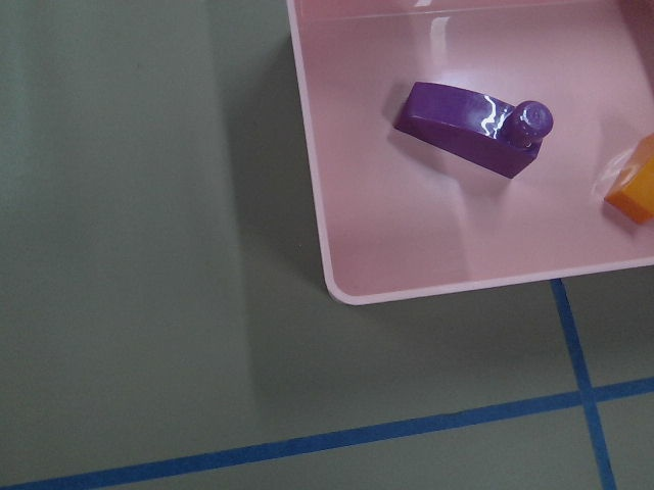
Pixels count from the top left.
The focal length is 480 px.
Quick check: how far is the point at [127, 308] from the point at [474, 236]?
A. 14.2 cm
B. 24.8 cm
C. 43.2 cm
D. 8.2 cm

B

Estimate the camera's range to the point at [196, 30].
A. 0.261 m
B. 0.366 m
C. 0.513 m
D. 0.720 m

B

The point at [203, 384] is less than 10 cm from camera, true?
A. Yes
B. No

B

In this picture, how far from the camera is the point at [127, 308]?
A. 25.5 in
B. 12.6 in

B

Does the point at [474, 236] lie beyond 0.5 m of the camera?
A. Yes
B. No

B

